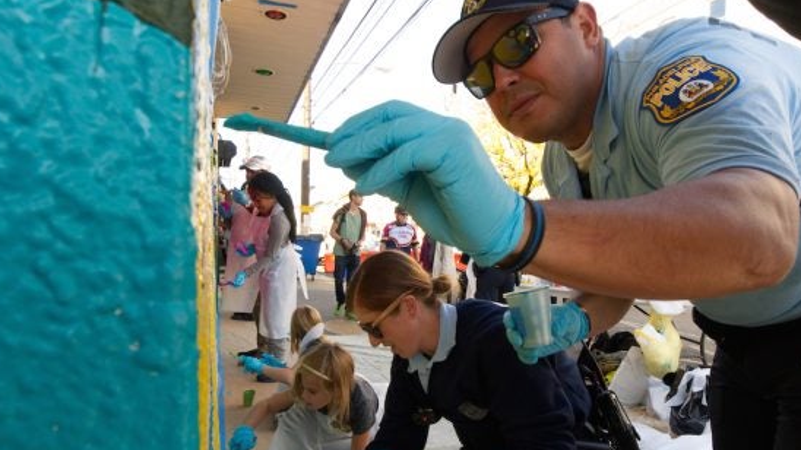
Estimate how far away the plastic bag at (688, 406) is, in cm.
349.2
